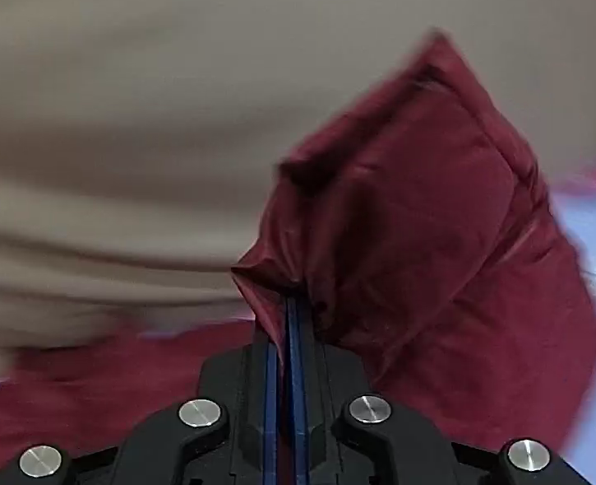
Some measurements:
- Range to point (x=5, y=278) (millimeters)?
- 422 millimeters from the camera.
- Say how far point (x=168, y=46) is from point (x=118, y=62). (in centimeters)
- Approximately 3.5 centimeters.
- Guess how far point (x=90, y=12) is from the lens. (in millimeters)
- That's 283 millimeters.
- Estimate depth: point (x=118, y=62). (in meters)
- 0.311 meters, roughly.
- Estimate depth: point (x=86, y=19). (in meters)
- 0.285 meters.
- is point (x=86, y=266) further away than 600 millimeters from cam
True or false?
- False.
